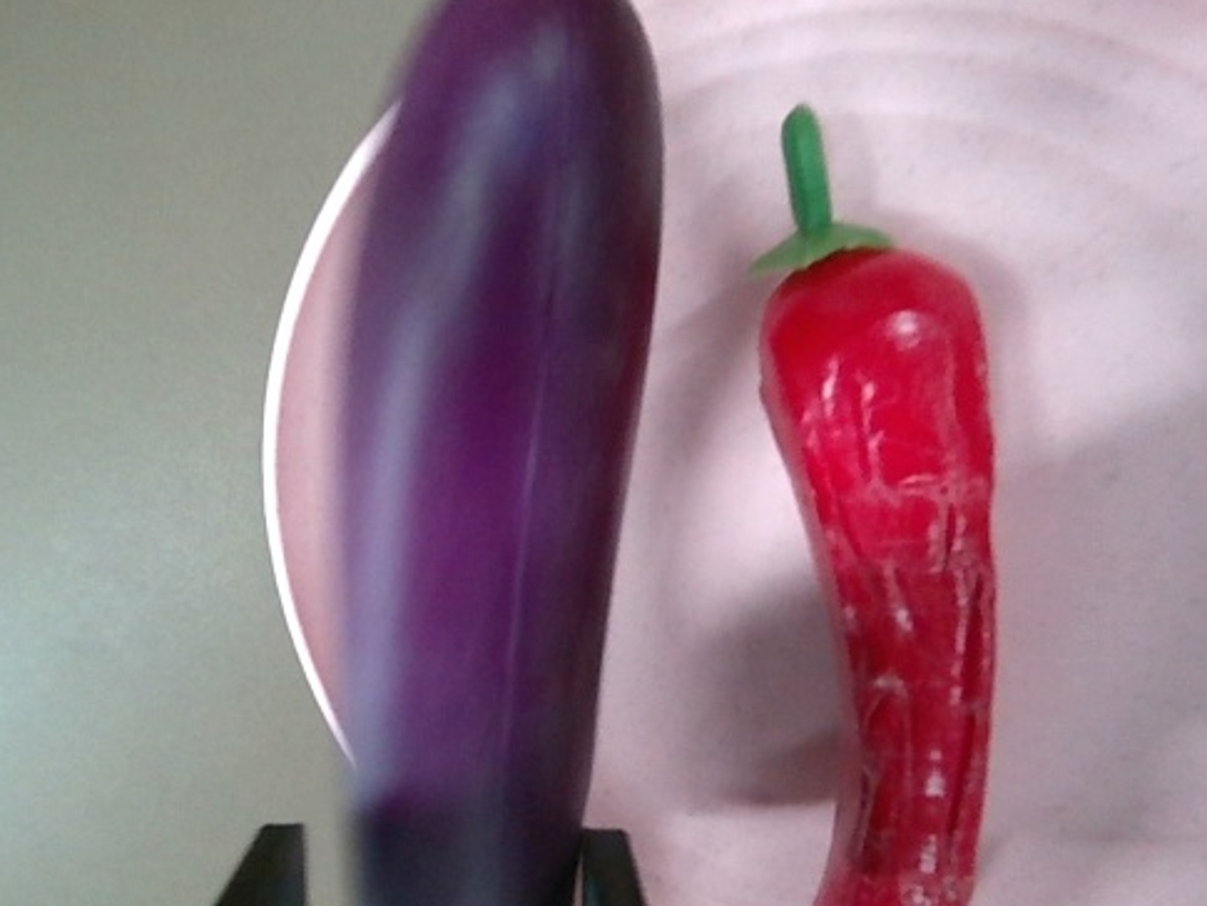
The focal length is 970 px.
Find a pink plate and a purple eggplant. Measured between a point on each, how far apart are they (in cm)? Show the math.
Pink plate: at (1048, 85), depth: about 12.0 cm
Purple eggplant: at (506, 272), depth: about 11.3 cm
Offset across the image: about 7.3 cm
Depth offset = 12.0 - 11.3 = 0.7 cm
Distance = sqrt(offset across the image^2 + depth offset^2) = sqrt(7.3^2 + 0.7^2) = 7.3 cm
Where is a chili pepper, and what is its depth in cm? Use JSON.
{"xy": [872, 347], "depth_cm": 11.9}
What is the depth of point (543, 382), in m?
0.12
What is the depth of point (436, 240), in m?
0.11
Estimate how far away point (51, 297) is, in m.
0.22
